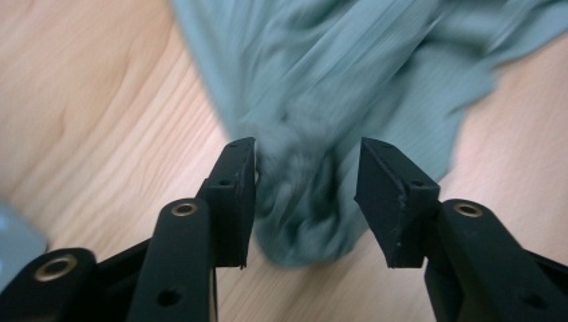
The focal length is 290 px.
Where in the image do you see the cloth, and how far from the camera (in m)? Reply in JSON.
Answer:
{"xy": [304, 201], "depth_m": 0.126}

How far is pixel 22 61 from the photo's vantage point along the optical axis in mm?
187

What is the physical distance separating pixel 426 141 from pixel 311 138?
0.177ft

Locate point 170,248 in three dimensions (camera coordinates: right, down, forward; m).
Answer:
(-0.024, 0.018, 0.061)

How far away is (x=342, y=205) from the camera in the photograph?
0.408 ft

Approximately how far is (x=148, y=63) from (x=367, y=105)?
0.133m

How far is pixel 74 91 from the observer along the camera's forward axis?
6.86 inches

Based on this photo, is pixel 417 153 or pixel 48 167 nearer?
pixel 417 153

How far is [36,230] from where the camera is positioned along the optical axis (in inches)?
5.68

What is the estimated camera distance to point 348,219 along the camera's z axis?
12.0 centimetres

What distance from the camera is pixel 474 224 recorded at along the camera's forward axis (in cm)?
6.5

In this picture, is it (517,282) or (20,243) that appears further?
(20,243)

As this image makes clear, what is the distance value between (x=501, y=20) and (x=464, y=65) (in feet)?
0.101

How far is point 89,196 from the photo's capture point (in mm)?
148

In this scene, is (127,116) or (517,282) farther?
(127,116)

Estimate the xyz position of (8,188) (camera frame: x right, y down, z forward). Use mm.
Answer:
(-147, 15, 154)

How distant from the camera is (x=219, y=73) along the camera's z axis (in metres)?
0.168

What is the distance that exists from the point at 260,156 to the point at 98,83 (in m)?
0.118
